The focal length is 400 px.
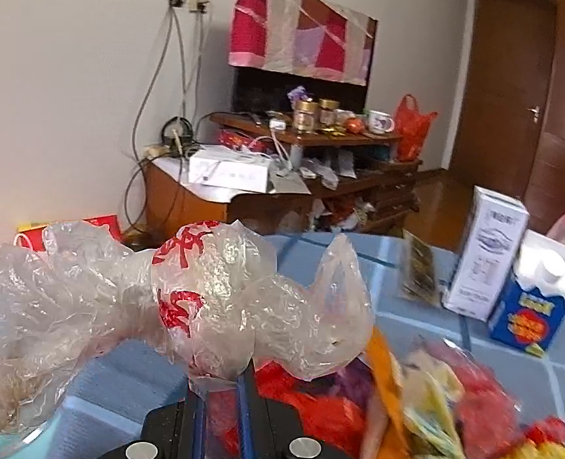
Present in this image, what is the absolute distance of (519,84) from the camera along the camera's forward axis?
10.506ft

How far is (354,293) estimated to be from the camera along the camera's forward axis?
129mm

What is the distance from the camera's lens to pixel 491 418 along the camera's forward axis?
0.636ft

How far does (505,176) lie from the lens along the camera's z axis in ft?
11.53

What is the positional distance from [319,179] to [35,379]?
1499 mm

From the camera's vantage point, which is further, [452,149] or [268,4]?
[452,149]

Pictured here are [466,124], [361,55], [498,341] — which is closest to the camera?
[498,341]

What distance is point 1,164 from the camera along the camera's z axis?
1098 mm

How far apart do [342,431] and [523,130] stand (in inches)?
157.04

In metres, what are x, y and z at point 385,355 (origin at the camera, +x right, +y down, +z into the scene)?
(0.065, 0.075, 0.234)

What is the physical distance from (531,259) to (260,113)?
1.43 metres

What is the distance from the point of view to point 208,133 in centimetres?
167.9

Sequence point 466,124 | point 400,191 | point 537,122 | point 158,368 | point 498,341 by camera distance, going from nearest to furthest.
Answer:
1. point 158,368
2. point 498,341
3. point 400,191
4. point 537,122
5. point 466,124

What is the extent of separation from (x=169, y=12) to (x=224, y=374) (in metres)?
1.57

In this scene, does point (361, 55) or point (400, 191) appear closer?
point (361, 55)

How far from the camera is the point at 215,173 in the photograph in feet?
3.99

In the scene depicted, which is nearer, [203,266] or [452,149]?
[203,266]

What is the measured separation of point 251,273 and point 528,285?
34.7cm

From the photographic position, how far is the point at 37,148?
1.18 meters

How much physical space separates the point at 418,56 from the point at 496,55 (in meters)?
1.18

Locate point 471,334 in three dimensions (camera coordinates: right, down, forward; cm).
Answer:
(19.9, 10.1, 37.7)

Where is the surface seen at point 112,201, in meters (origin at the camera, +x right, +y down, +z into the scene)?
(-0.650, -0.116, 1.471)

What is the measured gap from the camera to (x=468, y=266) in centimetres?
39.4
